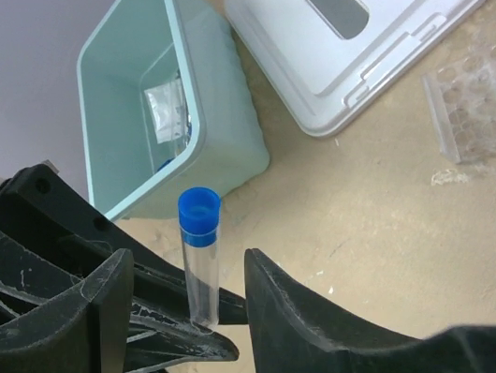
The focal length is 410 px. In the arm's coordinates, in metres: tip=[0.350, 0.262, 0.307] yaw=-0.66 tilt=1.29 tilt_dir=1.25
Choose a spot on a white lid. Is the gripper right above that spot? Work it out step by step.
White lid: at (350, 38)
Going straight down, the gripper lands at: (452, 288)
Error right in the picture ≈ -0.052 m
Error up in the picture ≈ 0.256 m
Picture right, in the arm's axes = (cos(yaw), sin(yaw)) = (cos(-0.66), sin(-0.66)) = (0.790, -0.613)
Picture up, in the arm's axes = (-sin(yaw), cos(yaw)) = (0.613, 0.790)
Move = error right × picture right + error up × picture up = -0.052 × (0.790, -0.613) + 0.256 × (0.613, 0.790) = (0.116, 0.234) m
Target = tip + move = (0.350, 0.262) + (0.116, 0.234) = (0.466, 0.496) m
Distance to move = √(0.116² + 0.234²) = 0.261 m
Lined up (within 0.02 m)? 0.261 ≥ 0.02, so no
